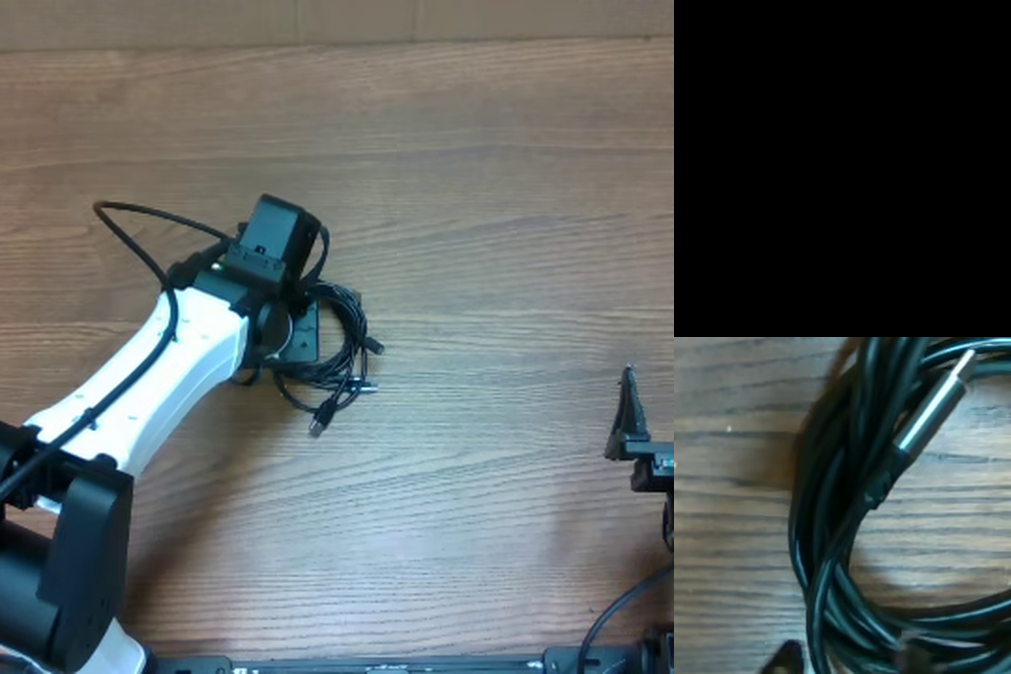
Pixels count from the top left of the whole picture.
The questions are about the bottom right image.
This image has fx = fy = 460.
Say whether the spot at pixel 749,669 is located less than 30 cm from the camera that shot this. yes
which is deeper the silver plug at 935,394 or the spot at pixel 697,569 the spot at pixel 697,569
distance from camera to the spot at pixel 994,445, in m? about 0.139 m
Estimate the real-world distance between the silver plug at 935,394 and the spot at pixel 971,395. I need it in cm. about 2.9 cm
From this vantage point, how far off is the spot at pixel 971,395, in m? about 0.136 m
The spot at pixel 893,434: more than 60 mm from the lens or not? yes
